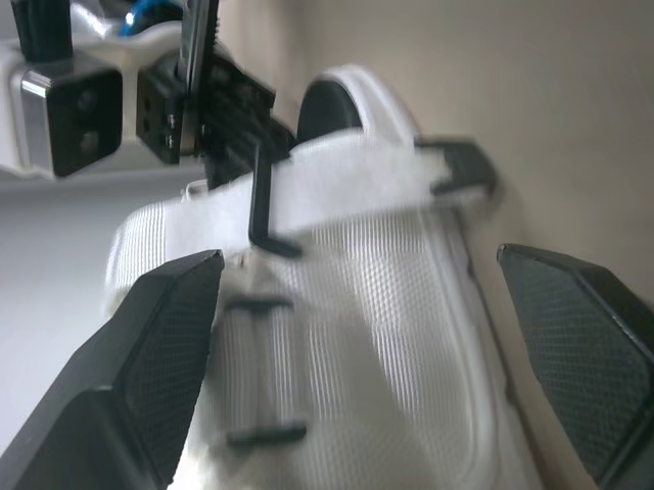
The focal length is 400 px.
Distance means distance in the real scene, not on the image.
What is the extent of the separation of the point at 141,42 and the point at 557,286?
0.185 meters

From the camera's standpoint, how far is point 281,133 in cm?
17.9

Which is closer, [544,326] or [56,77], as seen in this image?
[544,326]

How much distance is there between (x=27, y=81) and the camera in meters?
0.130

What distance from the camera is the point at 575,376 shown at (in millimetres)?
74

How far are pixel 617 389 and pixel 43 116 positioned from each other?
0.171m

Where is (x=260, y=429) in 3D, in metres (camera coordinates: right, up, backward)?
(-0.015, -0.040, -0.087)

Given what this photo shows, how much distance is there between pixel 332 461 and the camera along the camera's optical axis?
0.086 metres

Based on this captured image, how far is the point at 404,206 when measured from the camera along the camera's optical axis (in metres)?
0.119

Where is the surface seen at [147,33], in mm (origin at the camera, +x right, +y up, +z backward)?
(-82, 96, -181)

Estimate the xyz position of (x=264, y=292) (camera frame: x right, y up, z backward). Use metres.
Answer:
(-0.017, -0.013, -0.109)

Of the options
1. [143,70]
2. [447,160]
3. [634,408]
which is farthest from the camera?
[143,70]

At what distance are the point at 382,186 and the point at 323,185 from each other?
0.060ft

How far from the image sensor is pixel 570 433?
7.5cm

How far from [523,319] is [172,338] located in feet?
0.242

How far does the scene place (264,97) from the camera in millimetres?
200

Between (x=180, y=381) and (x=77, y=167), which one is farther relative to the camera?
(x=77, y=167)

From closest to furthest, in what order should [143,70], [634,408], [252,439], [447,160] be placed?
1. [634,408]
2. [252,439]
3. [447,160]
4. [143,70]

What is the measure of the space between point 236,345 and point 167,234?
57mm

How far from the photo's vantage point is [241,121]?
6.97 inches

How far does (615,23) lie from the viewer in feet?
0.256

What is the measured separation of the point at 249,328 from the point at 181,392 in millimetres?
29

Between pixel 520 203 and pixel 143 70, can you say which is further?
pixel 143 70
